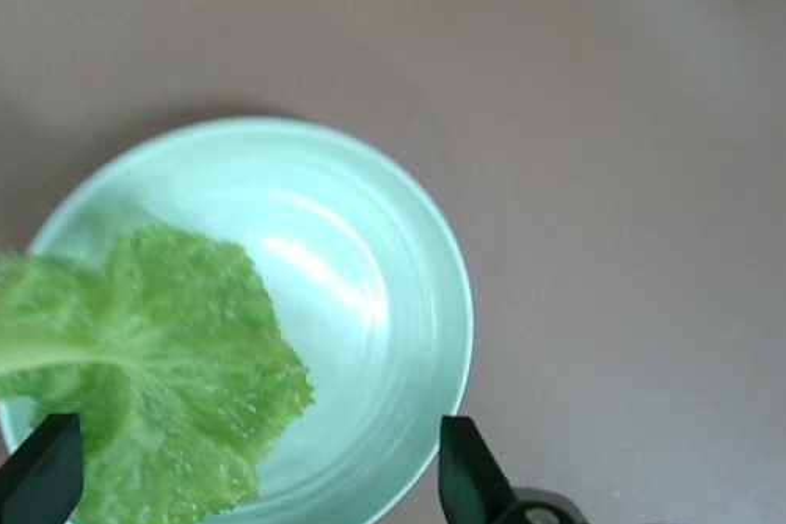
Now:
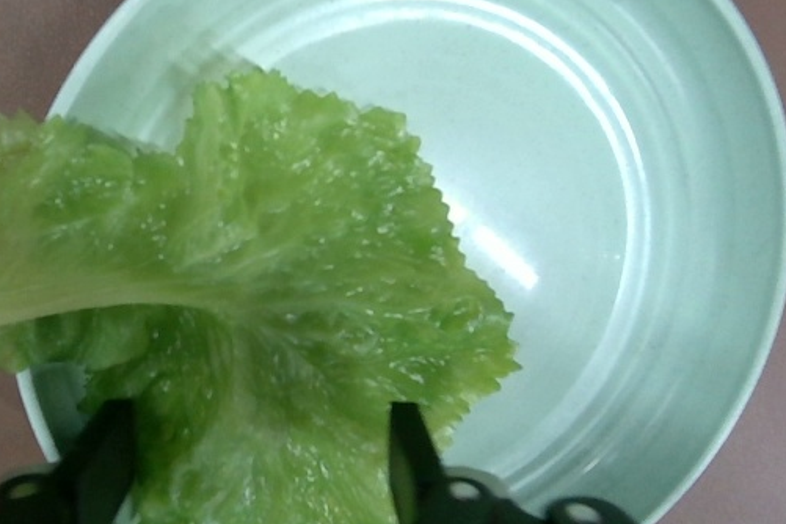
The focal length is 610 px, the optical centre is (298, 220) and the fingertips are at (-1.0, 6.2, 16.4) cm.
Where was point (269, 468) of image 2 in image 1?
[152, 464]
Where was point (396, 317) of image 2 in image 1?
[233, 369]
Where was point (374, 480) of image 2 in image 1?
[217, 472]
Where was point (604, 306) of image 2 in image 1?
[371, 359]
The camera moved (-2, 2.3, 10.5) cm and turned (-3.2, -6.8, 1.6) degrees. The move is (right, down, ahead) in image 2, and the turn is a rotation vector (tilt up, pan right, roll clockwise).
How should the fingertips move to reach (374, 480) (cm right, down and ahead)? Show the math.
Match in image 1: (217, 472)
Lens distortion: small
Without the rotation = (217, 472) rotated by (3.2, 6.8, -1.6) degrees = (297, 432)
Parallax in x = 297 − 374 = -77 px
Pixels from centre = 297 − 298 = -1 px
Depth = (focal length × move right − pixels from centre × move ahead) / parallax = (610 × (-2) − (-1) × 10.5) / (-77) = (-1220 − (-10.5)) / (-77) = -1209.5 / (-77) = 15.7 cm
Right of the camera = (x − centre x) × depth / focal length = (374 − 298) × 15.7 / 610 = 2.0 cm
Down from the camera = (y − centre y) × depth / focal length = (480 − 220) × 15.7 / 610 = 6.7 cm
Offset = (right, down, depth) − fingertips = (2.0, 6.7, 15.7) − (-1.0, 6.2, 16.4) = (3.0, 0.5, -0.7) cm
Would closing now pinch that exact spot? maybe
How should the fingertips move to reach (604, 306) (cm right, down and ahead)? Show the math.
Match in image 1: (371, 359)
Lens distortion: small
Without the rotation = (371, 359) rotated by (3.2, 6.8, -1.6) degrees = (448, 323)
Parallax in x = 448 − 604 = -156 px
Pixels from centre = 448 − 298 = 150 px
Depth = (focal length × move right − pixels from centre × move ahead) / parallax = (610 × (-2) − 150 × 10.5) / (-156) = (-1220 − 1575) / (-156) = -2795 / (-156) = 17.9 cm
Right of the camera = (x − centre x) × depth / focal length = (604 − 298) × 17.9 / 610 = 9.0 cm
Down from the camera = (y − centre y) × depth / focal length = (306 − 220) × 17.9 / 610 = 2.5 cm
Offset = (right, down, depth) − fingertips = (9.0, 2.5, 17.9) − (-1.0, 6.2, 16.4) = (10.0, -3.7, 1.5) cm
Would closing now pinch that exact spot? no
